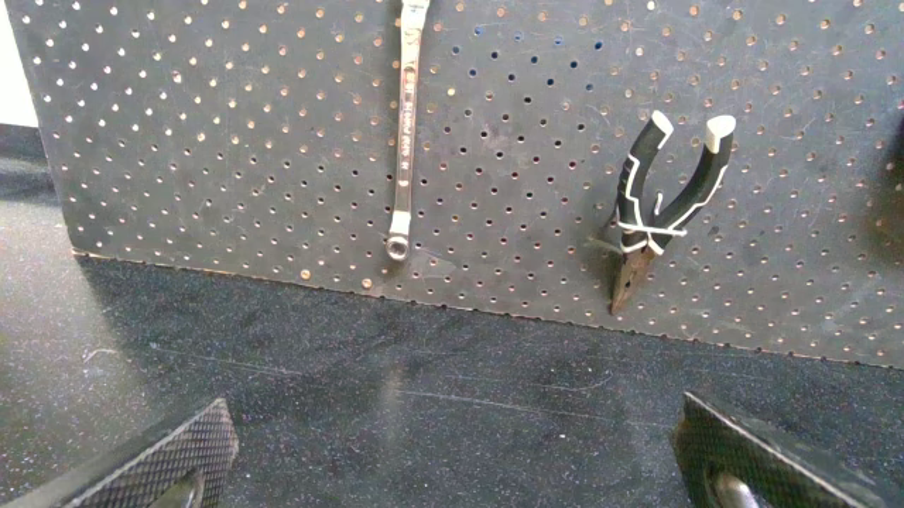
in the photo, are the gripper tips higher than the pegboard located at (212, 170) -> No
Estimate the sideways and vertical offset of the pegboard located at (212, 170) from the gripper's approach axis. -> Left 19.4 centimeters, then down 2.4 centimeters
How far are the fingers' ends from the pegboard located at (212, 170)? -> 32.5 centimeters
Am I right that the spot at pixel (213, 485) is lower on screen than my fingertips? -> Yes
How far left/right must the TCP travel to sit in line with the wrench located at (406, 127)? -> Left 4.1 centimeters
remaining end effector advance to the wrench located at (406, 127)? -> 24.8 centimeters
